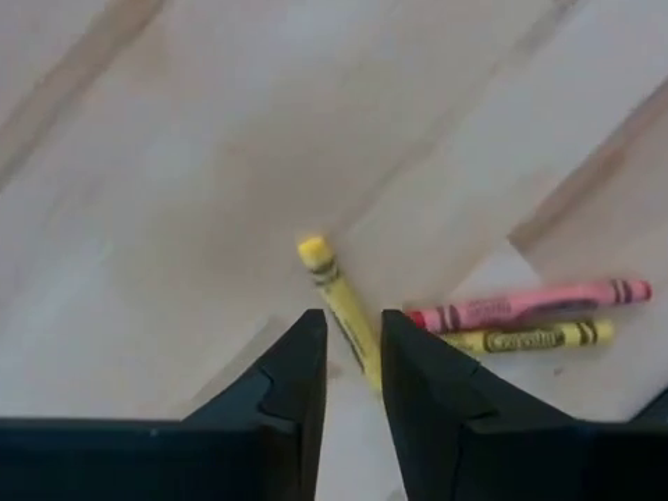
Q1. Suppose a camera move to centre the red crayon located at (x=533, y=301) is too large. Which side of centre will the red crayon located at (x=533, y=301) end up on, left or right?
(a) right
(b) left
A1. (b)

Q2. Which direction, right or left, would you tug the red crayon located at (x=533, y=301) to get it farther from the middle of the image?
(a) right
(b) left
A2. (a)

